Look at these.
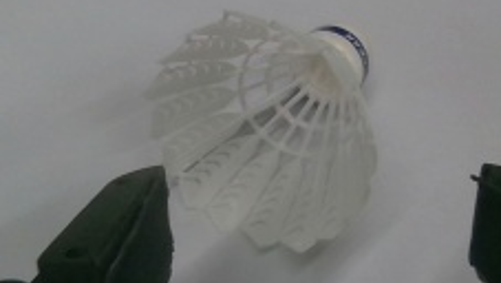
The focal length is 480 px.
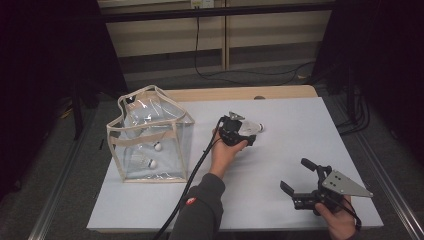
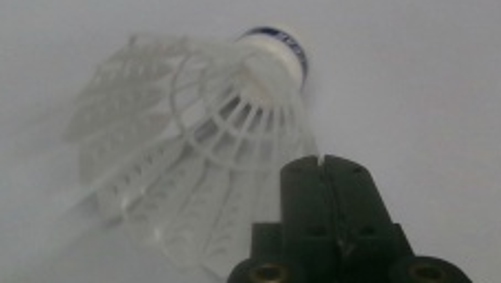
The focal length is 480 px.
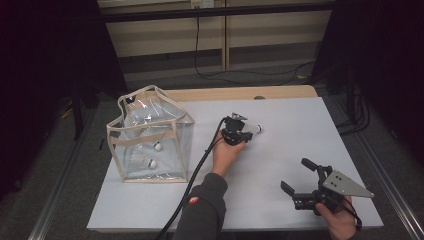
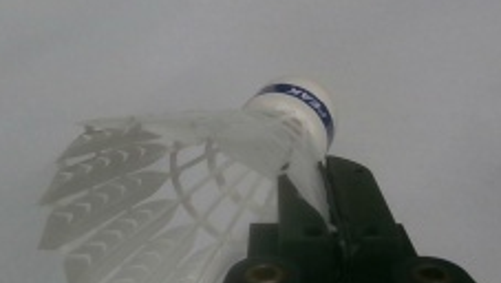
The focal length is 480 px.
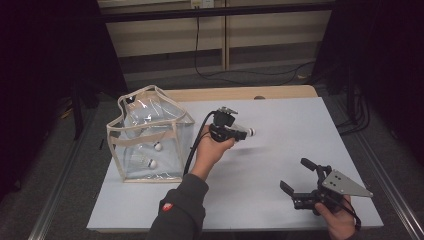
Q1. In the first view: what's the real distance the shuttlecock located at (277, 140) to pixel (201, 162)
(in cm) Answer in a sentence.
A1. From the shuttlecock located at (277, 140) to pixel (201, 162) it is 2.6 centimeters.

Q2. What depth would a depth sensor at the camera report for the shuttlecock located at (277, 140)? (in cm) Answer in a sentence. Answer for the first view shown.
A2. The depth at the shuttlecock located at (277, 140) is 16.0 centimeters.

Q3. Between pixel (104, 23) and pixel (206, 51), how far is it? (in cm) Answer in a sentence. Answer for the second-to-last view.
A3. Taking depth into account, pixel (206, 51) and pixel (104, 23) are 5.2 centimeters apart.

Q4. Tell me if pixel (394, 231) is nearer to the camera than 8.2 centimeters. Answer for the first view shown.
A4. no

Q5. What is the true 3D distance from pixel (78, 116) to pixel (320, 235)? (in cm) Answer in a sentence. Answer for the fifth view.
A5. Pixel (320, 235) lies at a distance from pixel (78, 116) of about 16.2 centimeters.

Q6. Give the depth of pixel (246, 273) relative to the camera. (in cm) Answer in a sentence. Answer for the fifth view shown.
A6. Seen from the camera, pixel (246, 273) lies at a depth of 7.4 centimeters.

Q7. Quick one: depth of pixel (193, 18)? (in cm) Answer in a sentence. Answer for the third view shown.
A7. Pixel (193, 18) sits 18.8 centimeters from the camera.

